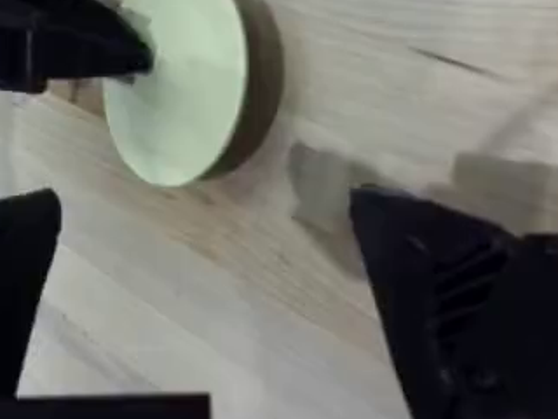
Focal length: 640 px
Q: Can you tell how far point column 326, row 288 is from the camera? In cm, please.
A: 31.0cm from the camera.
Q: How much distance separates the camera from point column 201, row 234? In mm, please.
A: The camera is 344mm from point column 201, row 234.
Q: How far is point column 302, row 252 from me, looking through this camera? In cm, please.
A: Its depth is about 31.4cm.
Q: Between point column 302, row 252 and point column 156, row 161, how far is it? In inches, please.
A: It's about 3.5in.
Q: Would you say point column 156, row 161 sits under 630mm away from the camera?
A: Yes
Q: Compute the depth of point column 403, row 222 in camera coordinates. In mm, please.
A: Approximately 171mm.
